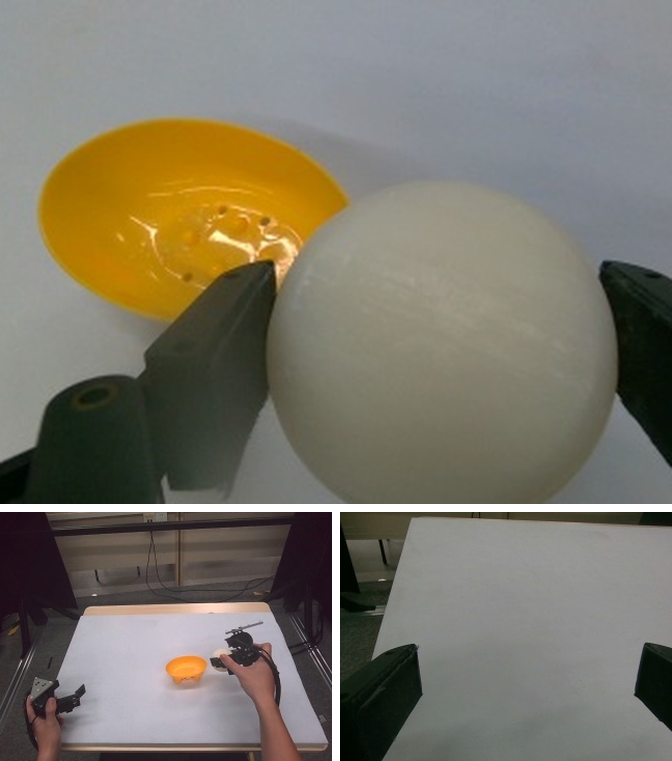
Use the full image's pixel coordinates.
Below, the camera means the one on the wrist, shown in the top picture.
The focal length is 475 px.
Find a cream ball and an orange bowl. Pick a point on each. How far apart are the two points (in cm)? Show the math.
Cream ball: at (440, 359), depth ≈ 7.7 cm
Orange bowl: at (179, 222), depth ≈ 20.2 cm
Difference in the image plane ≈ 10.5 cm
Depth difference = 20.2 − 7.7 = 12.5 cm
Distance = √(difference in the image plane² + depth difference²) = √(10.5² + 12.5²) = 16.3 cm
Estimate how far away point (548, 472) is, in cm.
7.7
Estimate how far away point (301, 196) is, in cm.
19.1
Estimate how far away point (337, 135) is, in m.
0.236
